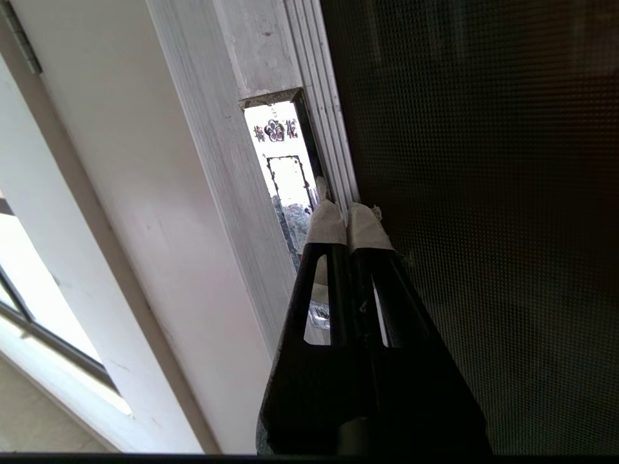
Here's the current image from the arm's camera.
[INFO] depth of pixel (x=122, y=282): 0.783 m
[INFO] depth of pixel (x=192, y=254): 0.595 m
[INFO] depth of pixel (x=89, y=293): 0.890 m
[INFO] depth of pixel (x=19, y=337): 1.902 m
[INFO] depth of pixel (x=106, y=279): 0.789 m
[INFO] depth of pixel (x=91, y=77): 0.514 m
